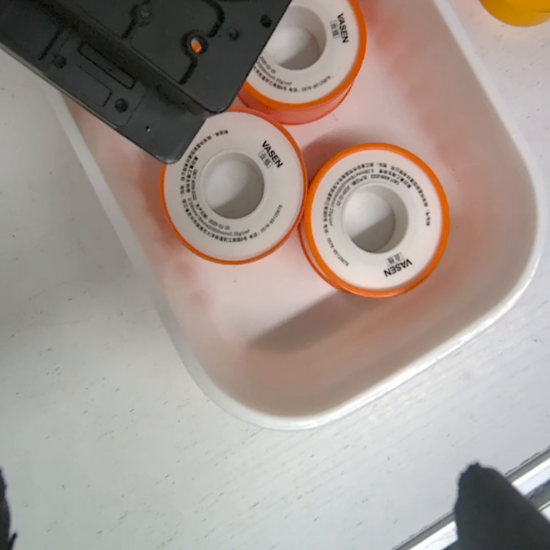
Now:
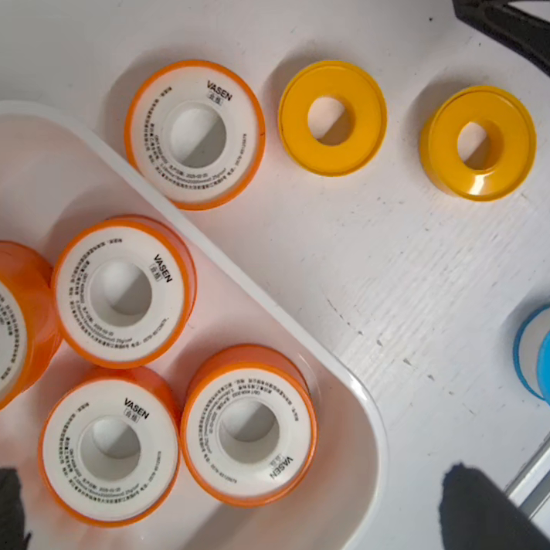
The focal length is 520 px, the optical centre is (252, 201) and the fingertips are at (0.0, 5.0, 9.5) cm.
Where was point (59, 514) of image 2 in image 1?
[162, 231]
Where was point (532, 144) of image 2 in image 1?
out of view
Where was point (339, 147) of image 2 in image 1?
out of view
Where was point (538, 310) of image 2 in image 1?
out of view
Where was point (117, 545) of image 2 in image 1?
[204, 293]
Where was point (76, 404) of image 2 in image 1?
[216, 128]
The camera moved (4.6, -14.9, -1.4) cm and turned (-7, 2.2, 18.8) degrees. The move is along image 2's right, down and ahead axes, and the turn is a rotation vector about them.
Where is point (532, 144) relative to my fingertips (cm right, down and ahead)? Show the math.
Match in image 1: out of view, so can't triangulate
Estimated depth ≈ 27.1 cm
Right of the camera ≈ 14.7 cm
Down from the camera ≈ -2.8 cm
From the fingertips = (right, down, depth) - fingertips = (14.7, -2.8, 27.1) - (0.0, 5.0, 9.5) = (14.7, -7.8, 17.6) cm
Between the fingers? no
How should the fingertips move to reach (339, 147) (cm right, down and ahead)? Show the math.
Match in image 1: out of view, so can't triangulate
Estimated depth ≈ 27.0 cm
Right of the camera ≈ 4.5 cm
Down from the camera ≈ -2.6 cm
From the fingertips = (right, down, depth) - fingertips = (4.5, -2.6, 27.0) - (0.0, 5.0, 9.5) = (4.5, -7.6, 17.5) cm
Between the fingers? no
